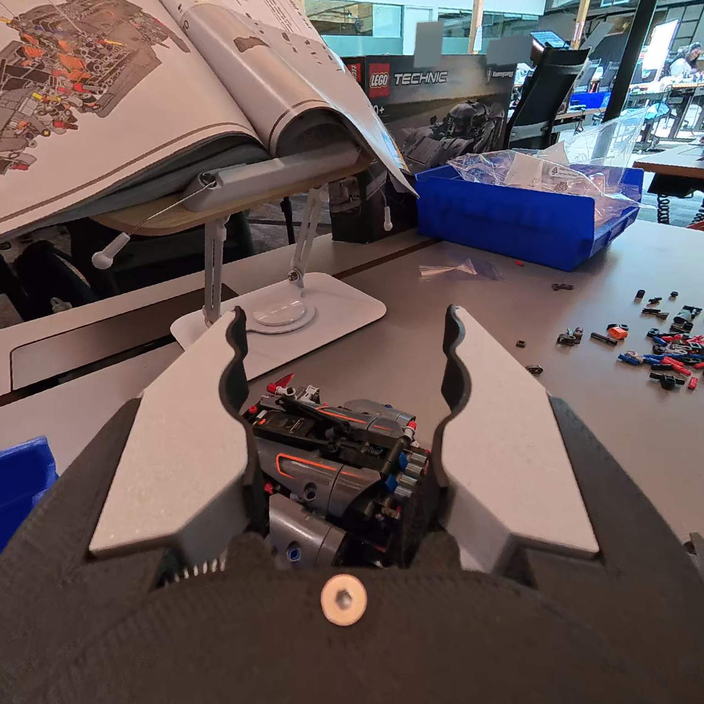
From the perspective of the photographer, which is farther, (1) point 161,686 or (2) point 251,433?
(2) point 251,433

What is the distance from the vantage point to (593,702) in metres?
0.042

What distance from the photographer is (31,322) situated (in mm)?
461

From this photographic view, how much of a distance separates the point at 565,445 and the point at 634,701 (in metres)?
0.042

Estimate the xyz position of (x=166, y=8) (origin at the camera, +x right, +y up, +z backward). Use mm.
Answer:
(-154, 286, -297)

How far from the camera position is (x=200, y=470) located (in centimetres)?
7.1

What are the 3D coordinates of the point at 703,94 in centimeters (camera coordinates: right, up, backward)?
(458.9, 336.4, -479.2)

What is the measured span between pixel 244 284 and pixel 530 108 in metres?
2.362

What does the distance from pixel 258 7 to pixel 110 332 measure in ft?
1.341

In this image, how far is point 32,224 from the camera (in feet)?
0.601

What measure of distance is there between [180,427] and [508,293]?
0.473 m

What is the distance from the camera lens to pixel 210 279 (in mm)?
351

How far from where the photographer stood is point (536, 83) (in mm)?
1951

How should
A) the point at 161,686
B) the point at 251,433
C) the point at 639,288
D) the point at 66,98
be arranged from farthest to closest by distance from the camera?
the point at 639,288 > the point at 66,98 > the point at 251,433 > the point at 161,686

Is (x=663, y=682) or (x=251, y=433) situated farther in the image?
(x=251, y=433)

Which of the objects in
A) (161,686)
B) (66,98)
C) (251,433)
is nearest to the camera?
(161,686)

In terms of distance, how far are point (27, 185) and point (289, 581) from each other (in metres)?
0.238

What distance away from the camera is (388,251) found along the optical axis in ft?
2.010

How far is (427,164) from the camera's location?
2.127 feet

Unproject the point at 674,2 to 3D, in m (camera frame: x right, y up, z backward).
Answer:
(4.204, 4.560, -4.758)

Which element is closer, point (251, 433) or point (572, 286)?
point (251, 433)

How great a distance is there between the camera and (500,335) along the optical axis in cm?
40.1
